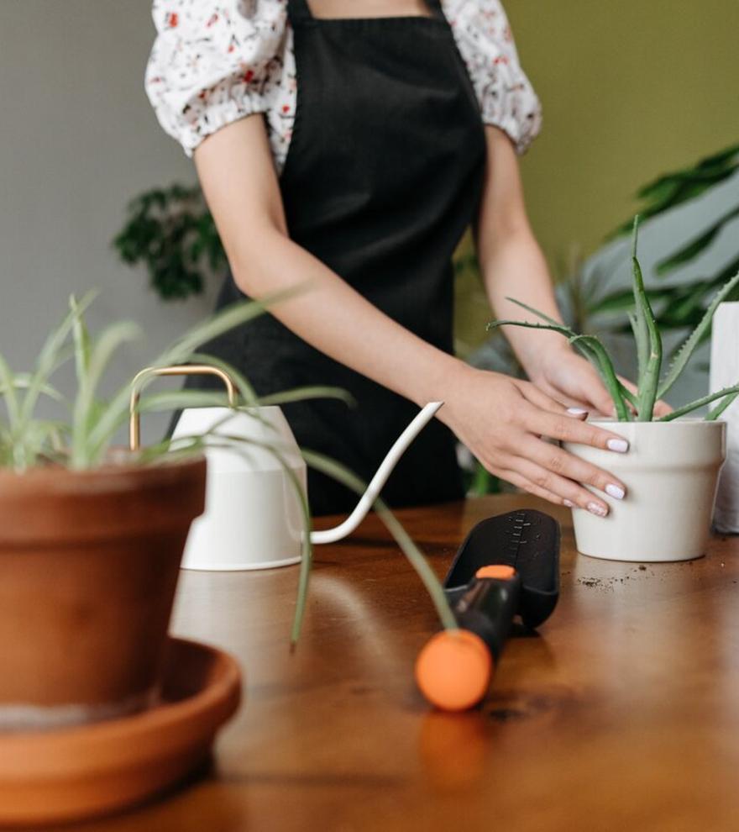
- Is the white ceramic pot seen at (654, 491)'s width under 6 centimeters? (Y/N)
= N
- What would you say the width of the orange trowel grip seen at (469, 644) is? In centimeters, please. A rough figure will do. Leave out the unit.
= 3
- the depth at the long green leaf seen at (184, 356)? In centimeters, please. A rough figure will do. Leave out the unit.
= 83
